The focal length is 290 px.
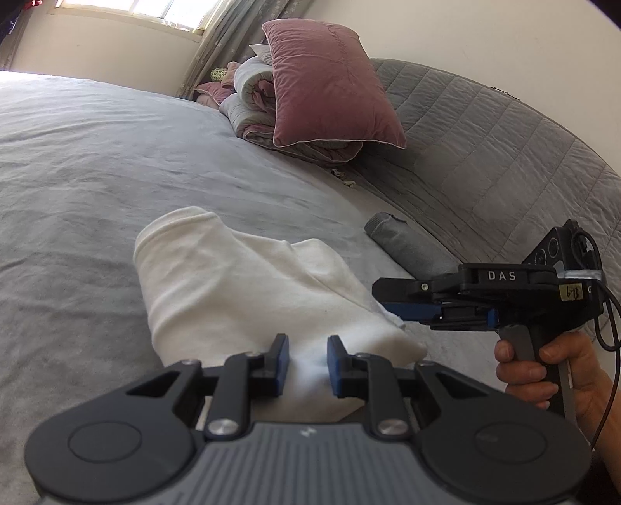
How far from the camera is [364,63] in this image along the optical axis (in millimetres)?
769

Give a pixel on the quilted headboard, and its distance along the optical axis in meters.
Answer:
(484, 147), 0.773 meters

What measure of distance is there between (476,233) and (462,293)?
734mm

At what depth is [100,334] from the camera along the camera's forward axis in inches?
5.31

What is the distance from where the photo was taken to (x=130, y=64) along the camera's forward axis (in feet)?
4.664

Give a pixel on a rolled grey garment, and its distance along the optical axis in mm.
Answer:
(411, 248), 515 mm

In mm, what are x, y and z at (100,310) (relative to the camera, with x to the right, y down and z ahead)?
(-129, 23, 146)

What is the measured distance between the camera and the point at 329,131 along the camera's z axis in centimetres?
75.9

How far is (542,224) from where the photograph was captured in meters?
0.615

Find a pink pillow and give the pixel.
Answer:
(330, 81)

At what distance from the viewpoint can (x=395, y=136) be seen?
0.791 meters

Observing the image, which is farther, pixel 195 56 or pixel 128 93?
pixel 195 56

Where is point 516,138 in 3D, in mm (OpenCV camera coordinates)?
(691, -449, 702)

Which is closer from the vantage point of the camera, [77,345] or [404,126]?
[77,345]

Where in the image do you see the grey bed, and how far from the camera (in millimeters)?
[97, 175], 265 millimeters

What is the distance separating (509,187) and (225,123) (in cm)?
100.2

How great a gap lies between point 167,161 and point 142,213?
19.1cm

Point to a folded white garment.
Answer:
[252, 287]

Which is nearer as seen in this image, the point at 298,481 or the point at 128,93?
the point at 298,481

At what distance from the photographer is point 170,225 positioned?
6.37 inches

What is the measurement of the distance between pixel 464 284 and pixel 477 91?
43.55 inches

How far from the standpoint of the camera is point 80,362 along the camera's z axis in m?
0.113
